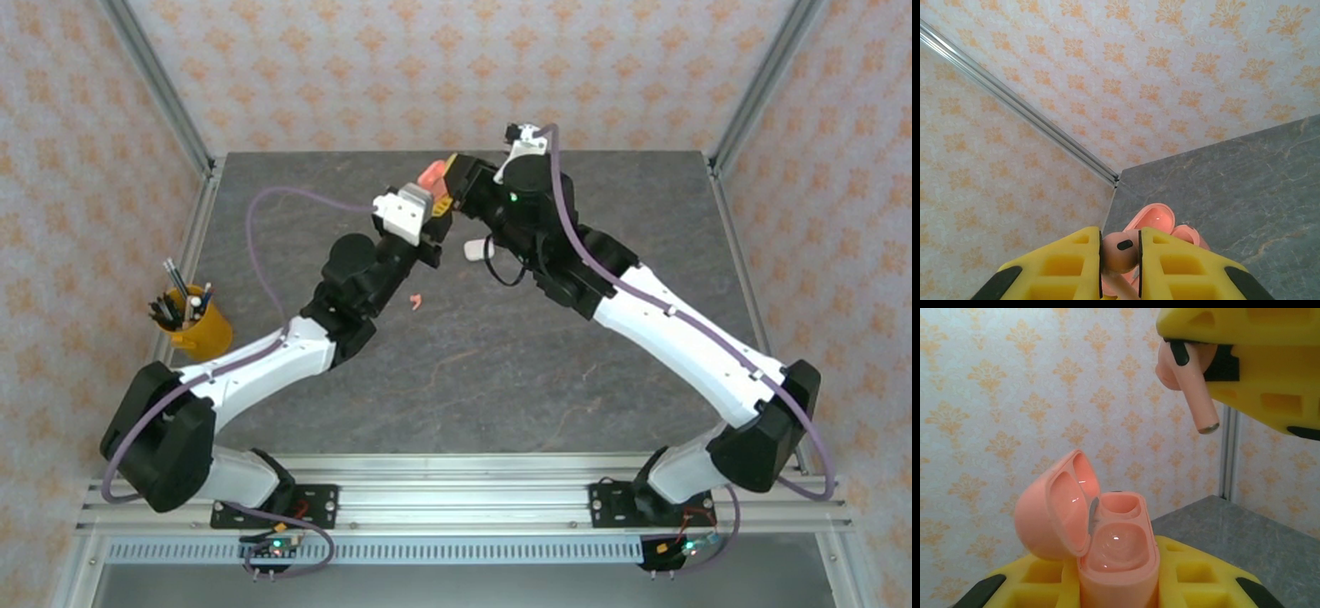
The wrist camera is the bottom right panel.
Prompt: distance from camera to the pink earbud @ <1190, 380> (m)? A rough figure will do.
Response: 0.06m

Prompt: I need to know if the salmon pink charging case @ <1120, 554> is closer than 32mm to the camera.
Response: No

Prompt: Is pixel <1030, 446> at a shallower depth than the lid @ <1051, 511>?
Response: No

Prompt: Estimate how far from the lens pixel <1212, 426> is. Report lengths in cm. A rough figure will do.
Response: 6cm

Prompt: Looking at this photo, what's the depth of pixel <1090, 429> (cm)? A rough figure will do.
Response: 53cm

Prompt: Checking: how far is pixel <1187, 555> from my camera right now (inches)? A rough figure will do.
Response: 3in

